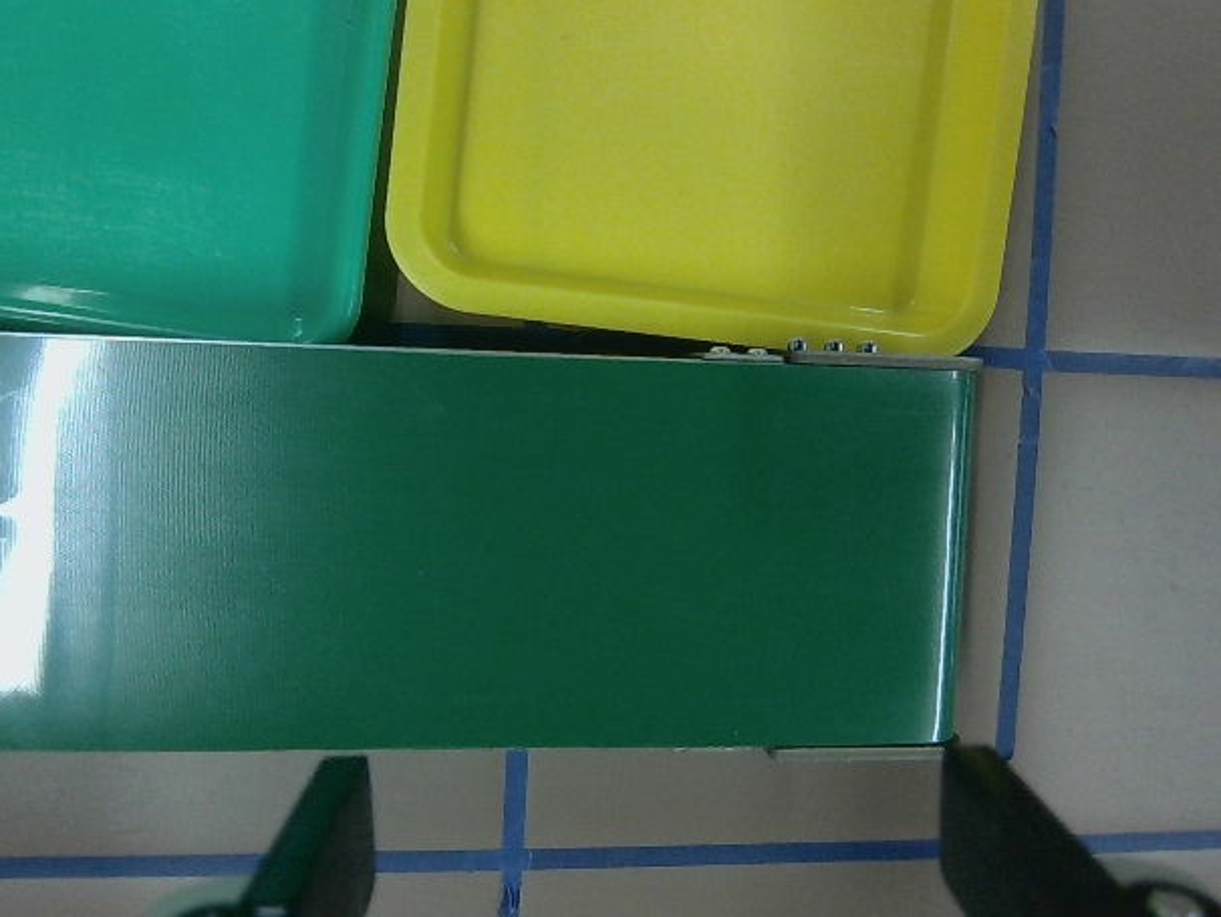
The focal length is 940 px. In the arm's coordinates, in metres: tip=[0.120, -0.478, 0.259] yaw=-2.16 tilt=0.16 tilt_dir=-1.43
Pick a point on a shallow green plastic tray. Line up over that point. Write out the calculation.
Shallow green plastic tray: at (158, 119)
Spot straight below the gripper: (555, 585)
Gap right in the picture ≈ -0.155 m
Gap up in the picture ≈ 0.191 m
Picture right, in the arm's axes = (cos(yaw), sin(yaw)) = (cos(-2.16), sin(-2.16)) = (-0.556, -0.831)
Picture up, in the arm's axes = (-sin(yaw), cos(yaw)) = (0.831, -0.556)
Move = gap right × picture right + gap up × picture up = -0.155 × (-0.556, -0.831) + 0.191 × (0.831, -0.556) = (0.245, 0.023) m
Goal = tip + move = (0.120, -0.478) + (0.245, 0.023) = (0.365, -0.455) m
Length of the move = √(0.245² + 0.023²) = 0.246 m
Already lined up (within 0.02 m)? 0.246 ≥ 0.02, so no
